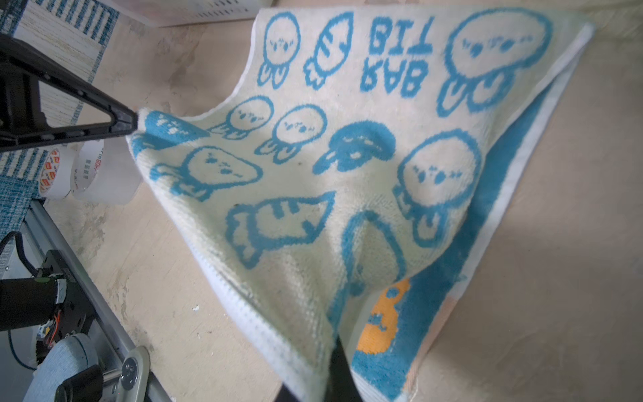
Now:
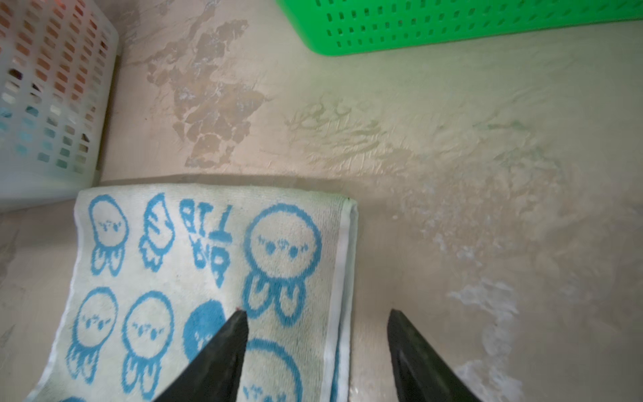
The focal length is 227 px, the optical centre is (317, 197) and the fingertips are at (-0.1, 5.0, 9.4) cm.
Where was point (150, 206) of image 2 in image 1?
[329, 25]
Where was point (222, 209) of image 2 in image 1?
[424, 21]
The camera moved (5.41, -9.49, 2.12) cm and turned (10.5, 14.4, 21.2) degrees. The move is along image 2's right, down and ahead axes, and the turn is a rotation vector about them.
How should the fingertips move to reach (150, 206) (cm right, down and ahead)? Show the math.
In image 1: (329, 25)
Lens distortion: small, but non-square pixels can throw off triangulation
Depth by eye ~ 18.6 cm
Right of the camera = (x - centre x) * depth / focal length = (150 - 317) * 18.6 / 227 = -13.7 cm
Down from the camera = (y - centre y) * depth / focal length = (206 - 197) * 18.6 / 227 = 0.7 cm
Offset = (right, down, depth) - fingertips = (-13.7, 0.7, 18.6) - (-0.1, 5.0, 9.4) = (-13.6, -4.3, 9.2) cm
Is that point where the fingertips would close? no
